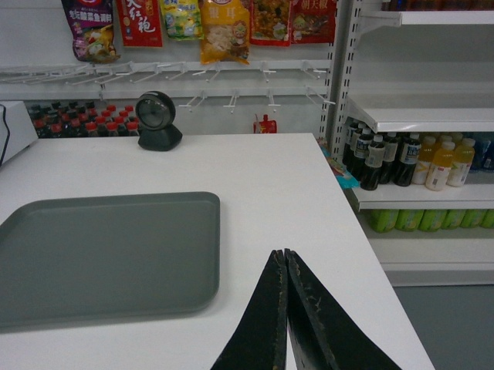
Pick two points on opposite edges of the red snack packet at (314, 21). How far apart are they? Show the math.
Actual size ≈ 14.8 cm
Endpoints: (291, 21), (335, 21)
Size in pixels = 335 − 291 = 44 px
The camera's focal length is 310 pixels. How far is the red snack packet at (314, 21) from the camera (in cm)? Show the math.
Distance from the camera = focal length × actual size ÷ size in pixels = 310 × 14.8 ÷ 44 = 104.3 cm
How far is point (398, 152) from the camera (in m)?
1.126
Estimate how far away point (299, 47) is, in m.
1.121
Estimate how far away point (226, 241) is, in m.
0.470
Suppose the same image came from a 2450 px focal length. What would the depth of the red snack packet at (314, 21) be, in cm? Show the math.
Distance from the camera = focal length × actual size ÷ size in pixels = 2450 × 14.8 ÷ 44 = 824.1 cm
